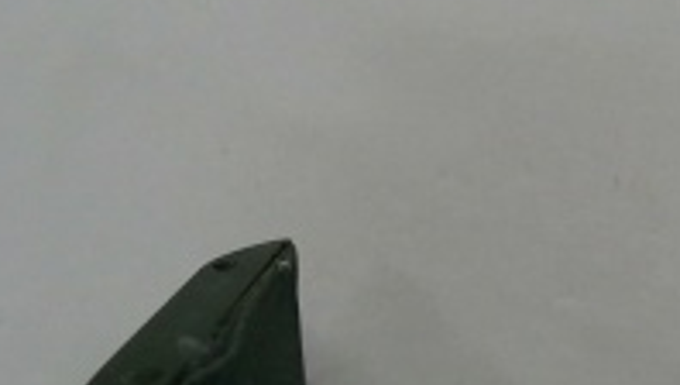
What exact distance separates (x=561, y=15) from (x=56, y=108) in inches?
3.80

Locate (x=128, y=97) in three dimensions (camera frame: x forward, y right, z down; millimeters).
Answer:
(149, -37, -17)

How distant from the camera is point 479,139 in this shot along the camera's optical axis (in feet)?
0.433

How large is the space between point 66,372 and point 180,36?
68 mm

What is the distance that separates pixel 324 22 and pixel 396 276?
5.8 centimetres

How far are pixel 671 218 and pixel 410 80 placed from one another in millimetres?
54

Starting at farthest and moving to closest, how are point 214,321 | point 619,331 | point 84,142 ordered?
point 84,142
point 619,331
point 214,321

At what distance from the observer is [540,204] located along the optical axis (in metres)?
0.123

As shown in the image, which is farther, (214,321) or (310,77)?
(310,77)

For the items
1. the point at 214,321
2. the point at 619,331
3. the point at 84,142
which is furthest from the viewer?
the point at 84,142

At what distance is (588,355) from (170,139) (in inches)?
3.25

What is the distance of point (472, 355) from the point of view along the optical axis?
111 millimetres

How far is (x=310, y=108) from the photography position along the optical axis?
0.141m

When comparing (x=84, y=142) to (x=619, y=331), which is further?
(x=84, y=142)

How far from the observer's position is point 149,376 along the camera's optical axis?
69mm

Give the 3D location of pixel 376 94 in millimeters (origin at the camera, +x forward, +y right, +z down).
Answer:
(141, 7, -18)

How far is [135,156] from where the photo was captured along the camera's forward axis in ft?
0.463

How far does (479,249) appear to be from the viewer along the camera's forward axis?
0.396 ft

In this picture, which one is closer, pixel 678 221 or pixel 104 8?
pixel 678 221

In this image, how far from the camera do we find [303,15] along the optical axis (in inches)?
6.07

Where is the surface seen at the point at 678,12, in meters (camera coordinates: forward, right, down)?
(0.140, 0.067, -0.036)

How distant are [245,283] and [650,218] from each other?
70mm

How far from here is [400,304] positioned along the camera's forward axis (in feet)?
0.386
